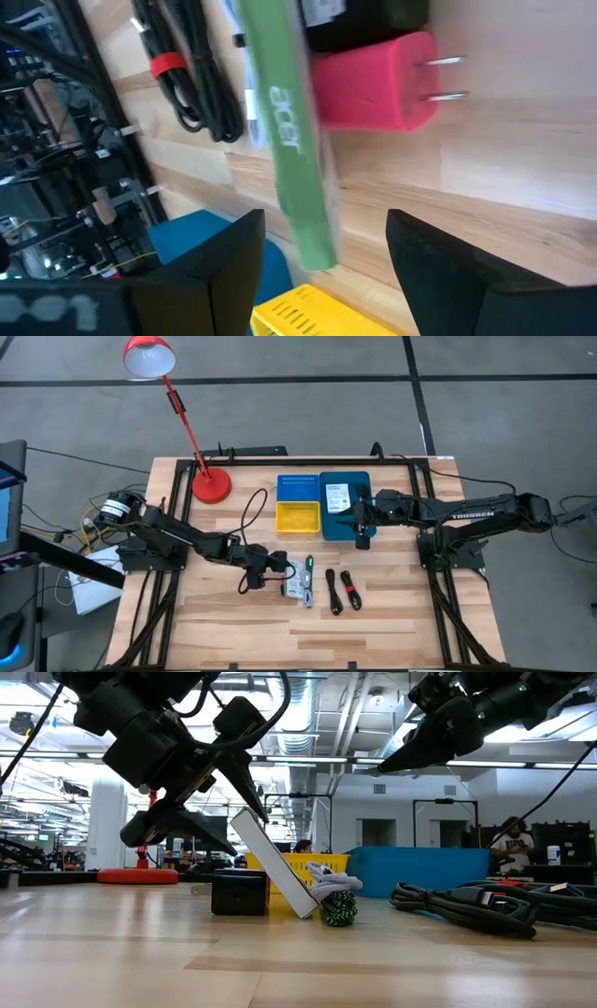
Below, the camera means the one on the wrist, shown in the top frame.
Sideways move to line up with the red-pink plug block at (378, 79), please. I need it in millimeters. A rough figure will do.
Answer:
right by 17
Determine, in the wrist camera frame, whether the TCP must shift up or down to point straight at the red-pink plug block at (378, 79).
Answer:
up
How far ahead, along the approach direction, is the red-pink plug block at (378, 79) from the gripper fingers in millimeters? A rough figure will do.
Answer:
14
